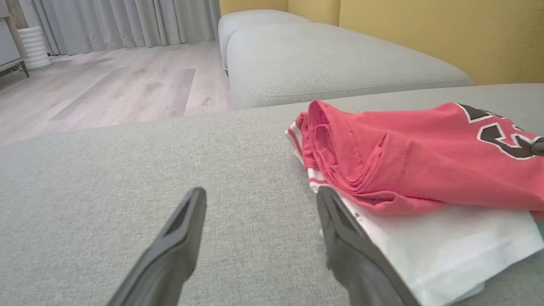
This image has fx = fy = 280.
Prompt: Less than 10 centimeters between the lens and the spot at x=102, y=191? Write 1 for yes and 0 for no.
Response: 0

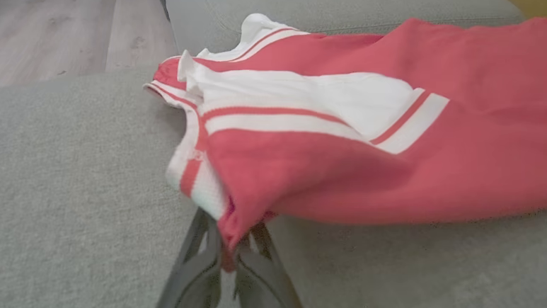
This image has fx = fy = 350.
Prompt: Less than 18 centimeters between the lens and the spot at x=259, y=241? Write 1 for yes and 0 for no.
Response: 1

